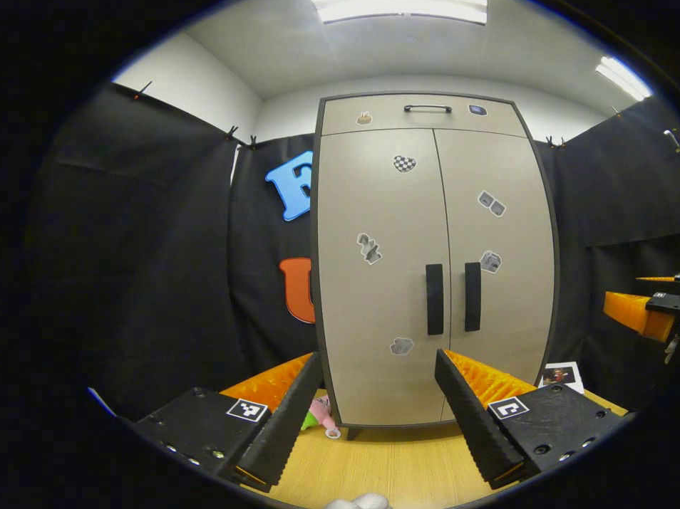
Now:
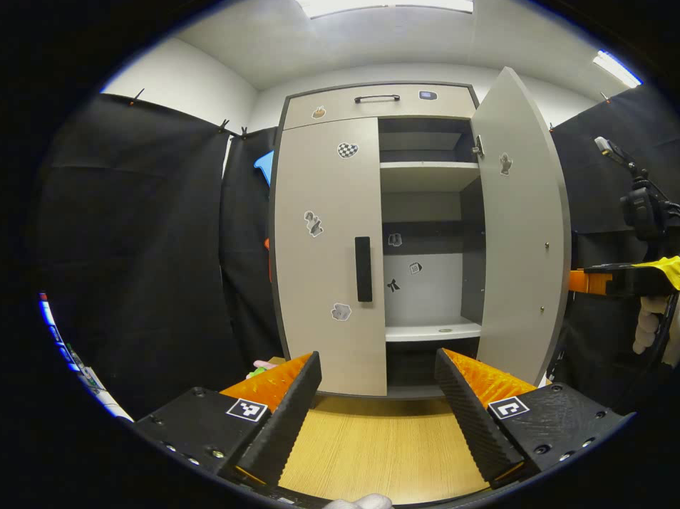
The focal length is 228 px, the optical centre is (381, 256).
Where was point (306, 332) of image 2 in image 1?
[355, 368]
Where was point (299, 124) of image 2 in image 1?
[342, 130]
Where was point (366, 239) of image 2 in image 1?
[438, 267]
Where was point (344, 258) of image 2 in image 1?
[407, 288]
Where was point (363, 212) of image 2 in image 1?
[426, 236]
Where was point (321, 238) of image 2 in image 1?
[378, 266]
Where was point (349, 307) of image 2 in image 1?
[412, 341]
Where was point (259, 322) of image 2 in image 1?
[274, 351]
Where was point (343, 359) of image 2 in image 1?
[399, 396]
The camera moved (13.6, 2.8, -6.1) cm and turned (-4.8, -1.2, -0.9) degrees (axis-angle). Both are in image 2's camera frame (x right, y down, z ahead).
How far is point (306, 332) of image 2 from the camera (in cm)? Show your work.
Match in image 1: (355, 368)
Lens distortion: too large to triangulate
Estimated depth ≈ 49.9 cm
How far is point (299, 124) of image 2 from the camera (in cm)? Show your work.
Match in image 1: (342, 130)
Lens distortion: too large to triangulate
Estimated depth ≈ 46.4 cm
